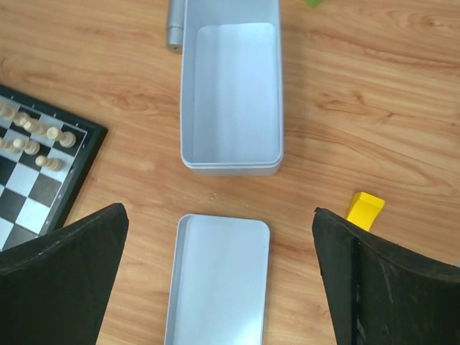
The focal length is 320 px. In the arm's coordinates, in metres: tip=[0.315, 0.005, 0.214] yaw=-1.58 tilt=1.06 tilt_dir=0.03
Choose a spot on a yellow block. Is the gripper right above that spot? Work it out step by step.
Yellow block: at (367, 204)
Spot straight below the gripper: (240, 222)
Gap right in the picture ≈ 0.130 m
Gap up in the picture ≈ 0.017 m
Picture right, in the arm's axes = (cos(yaw), sin(yaw)) = (cos(-1.58), sin(-1.58)) = (-0.009, -1.000)
Picture up, in the arm's axes = (-sin(yaw), cos(yaw)) = (1.000, -0.009)
Move = gap right × picture right + gap up × picture up = 0.130 × (-0.009, -1.000) + 0.017 × (1.000, -0.009) = (0.016, -0.130) m
Target = tip + move = (0.315, 0.005) + (0.016, -0.130) = (0.331, -0.125) m
Length of the move = √(0.016² + (-0.130)²) = 0.131 m
Lined up (within 0.02 m)? 0.131 ≥ 0.02, so no
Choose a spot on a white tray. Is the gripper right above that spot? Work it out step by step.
White tray: at (217, 289)
Spot straight below the gripper: (240, 222)
Gap right in the picture ≈ -0.024 m
Gap up in the picture ≈ -0.071 m
Picture right, in the arm's axes = (cos(yaw), sin(yaw)) = (cos(-1.58), sin(-1.58)) = (-0.009, -1.000)
Picture up, in the arm's axes = (-sin(yaw), cos(yaw)) = (1.000, -0.009)
Move = gap right × picture right + gap up × picture up = -0.024 × (-0.009, -1.000) + (-0.071) × (1.000, -0.009) = (-0.071, 0.025) m
Target = tip + move = (0.315, 0.005) + (-0.071, 0.025) = (0.244, 0.030) m
Length of the move = √((-0.071)² + 0.025²) = 0.075 m
Lined up (within 0.02 m)? 0.075 ≥ 0.02, so no
